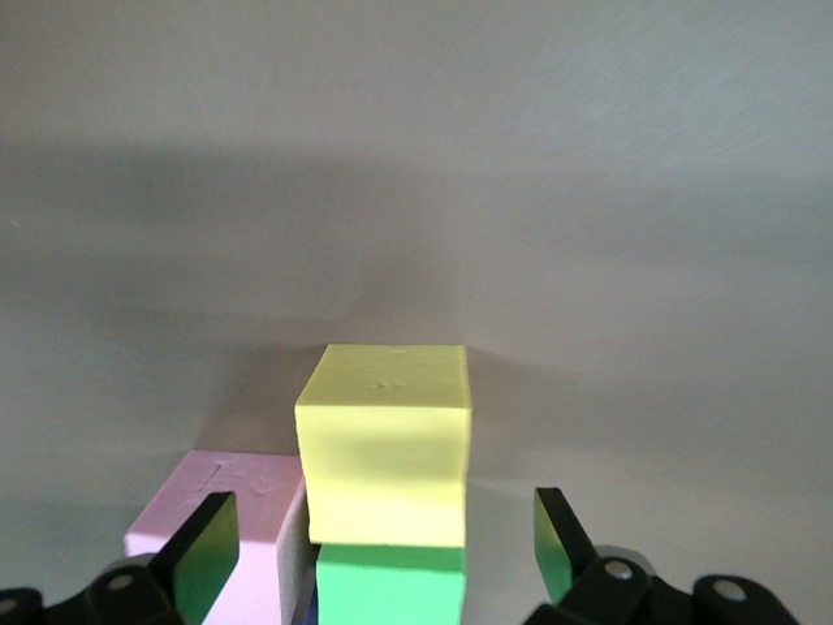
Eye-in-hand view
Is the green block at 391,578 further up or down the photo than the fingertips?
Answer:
Down.
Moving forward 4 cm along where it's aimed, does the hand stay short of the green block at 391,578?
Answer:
Nope.
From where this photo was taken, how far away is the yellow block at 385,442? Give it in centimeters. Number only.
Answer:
17.1
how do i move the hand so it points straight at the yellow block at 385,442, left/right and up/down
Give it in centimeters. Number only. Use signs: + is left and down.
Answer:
[0.1, -1.6]
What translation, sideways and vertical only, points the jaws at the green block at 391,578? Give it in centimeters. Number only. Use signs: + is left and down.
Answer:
[0.0, 4.2]
